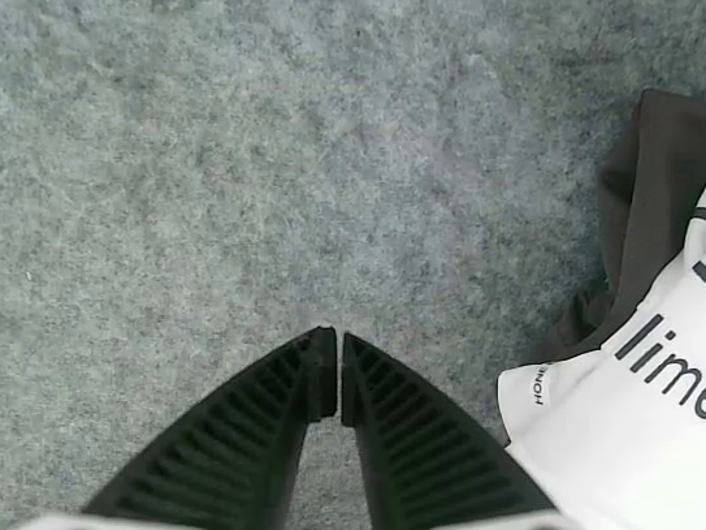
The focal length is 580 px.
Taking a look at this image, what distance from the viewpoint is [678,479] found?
0.199 metres

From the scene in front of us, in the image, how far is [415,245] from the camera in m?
0.235

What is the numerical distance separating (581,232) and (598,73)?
0.061 meters

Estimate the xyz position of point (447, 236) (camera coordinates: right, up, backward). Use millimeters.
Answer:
(38, 11, -233)

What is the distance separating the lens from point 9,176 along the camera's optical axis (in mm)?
227

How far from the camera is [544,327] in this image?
0.811 ft

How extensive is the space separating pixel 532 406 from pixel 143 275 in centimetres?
15.9

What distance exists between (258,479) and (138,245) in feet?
0.552

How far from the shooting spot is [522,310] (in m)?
0.244

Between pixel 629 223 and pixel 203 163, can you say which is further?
pixel 203 163

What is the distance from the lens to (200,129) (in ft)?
0.724

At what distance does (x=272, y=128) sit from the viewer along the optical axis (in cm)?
22.0

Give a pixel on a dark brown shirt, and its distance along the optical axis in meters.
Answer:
(654,185), 0.195 meters

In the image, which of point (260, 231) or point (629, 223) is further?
point (260, 231)

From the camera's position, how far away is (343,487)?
27.5 cm

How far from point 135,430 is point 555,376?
0.181 meters

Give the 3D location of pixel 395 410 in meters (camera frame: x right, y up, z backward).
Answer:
(0.008, -0.026, -0.106)

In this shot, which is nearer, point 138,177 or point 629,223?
point 629,223
